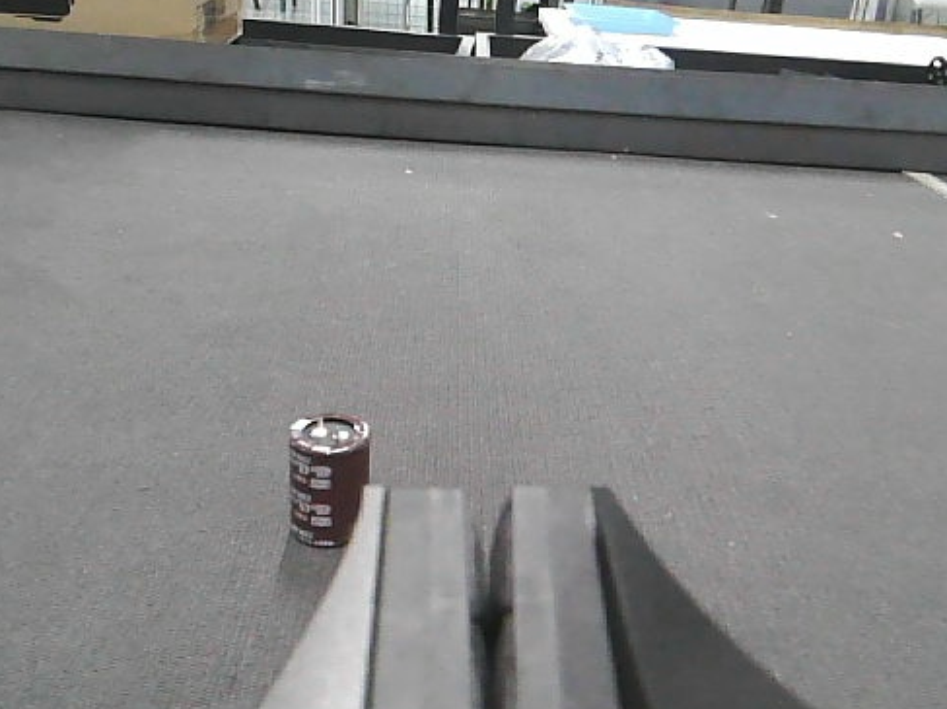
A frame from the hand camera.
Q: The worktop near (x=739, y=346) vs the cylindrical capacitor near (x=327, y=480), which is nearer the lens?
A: That would be the cylindrical capacitor.
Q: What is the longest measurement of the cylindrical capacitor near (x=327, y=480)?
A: It's 5.2 centimeters long.
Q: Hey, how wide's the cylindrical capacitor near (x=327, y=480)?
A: I'd put it at 3.1 centimeters.
